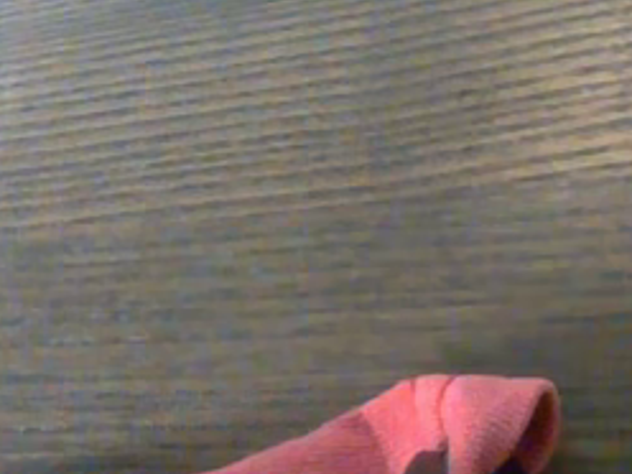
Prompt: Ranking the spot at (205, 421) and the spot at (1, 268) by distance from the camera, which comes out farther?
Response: The spot at (1, 268)

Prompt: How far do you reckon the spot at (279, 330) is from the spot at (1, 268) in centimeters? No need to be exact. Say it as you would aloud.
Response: Five centimetres

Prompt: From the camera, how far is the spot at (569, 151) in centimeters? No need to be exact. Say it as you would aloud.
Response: Eleven centimetres

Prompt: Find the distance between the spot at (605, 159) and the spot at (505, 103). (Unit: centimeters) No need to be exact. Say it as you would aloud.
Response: Two centimetres

